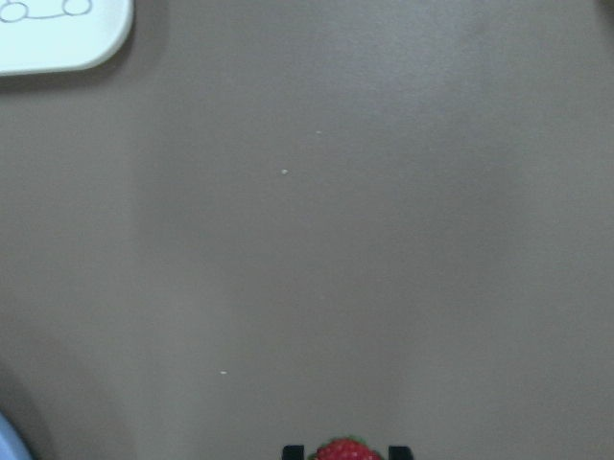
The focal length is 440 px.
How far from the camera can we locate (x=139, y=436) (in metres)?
0.251

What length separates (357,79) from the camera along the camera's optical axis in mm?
242

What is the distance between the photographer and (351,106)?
24.2 cm

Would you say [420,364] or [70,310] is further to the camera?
[70,310]

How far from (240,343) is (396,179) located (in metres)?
0.124

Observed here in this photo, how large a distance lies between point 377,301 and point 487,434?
0.291 ft

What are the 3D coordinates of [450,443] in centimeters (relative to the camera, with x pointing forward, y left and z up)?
(23.2, -7.5, -11.3)

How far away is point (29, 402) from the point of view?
0.258 m

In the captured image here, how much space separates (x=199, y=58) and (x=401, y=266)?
0.532 feet

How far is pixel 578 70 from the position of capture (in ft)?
0.753

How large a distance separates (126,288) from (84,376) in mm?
56

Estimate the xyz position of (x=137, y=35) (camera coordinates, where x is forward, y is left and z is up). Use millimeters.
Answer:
(256, 98, 111)

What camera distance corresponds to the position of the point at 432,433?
0.766 feet

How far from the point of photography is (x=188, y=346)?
0.249 metres

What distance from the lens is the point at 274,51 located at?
0.247m

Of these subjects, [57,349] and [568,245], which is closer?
[568,245]

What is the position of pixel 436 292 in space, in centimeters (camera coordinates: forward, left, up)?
(23.5, -6.8, -3.4)

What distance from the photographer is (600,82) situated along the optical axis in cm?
22.8

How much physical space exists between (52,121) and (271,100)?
0.131m

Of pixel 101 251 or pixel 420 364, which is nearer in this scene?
pixel 420 364

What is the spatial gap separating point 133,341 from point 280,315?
0.282ft
